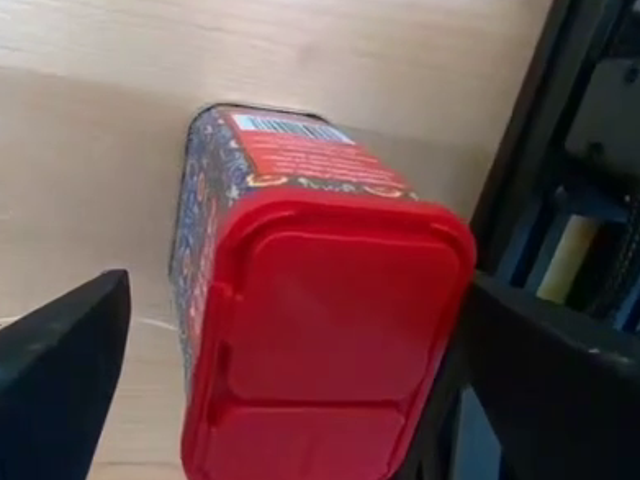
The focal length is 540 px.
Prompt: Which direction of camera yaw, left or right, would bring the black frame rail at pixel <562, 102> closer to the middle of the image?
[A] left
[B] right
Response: [B]

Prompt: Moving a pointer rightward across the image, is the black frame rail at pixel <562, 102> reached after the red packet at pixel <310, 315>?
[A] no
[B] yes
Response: [B]

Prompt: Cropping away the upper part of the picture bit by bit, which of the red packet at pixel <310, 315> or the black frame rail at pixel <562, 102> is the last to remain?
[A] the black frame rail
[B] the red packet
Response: [B]

